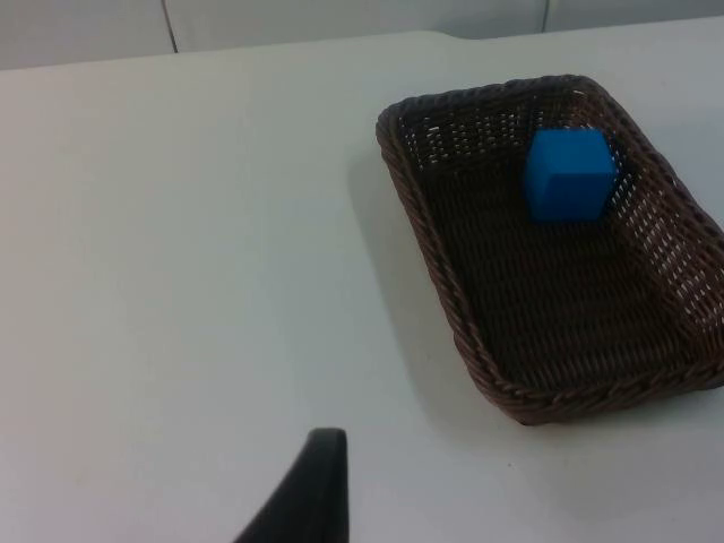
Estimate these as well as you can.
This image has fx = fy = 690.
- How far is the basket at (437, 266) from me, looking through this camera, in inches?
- 17.1 inches.
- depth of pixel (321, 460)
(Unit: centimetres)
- 13.0 centimetres.
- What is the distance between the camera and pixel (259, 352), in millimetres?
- 479 millimetres.
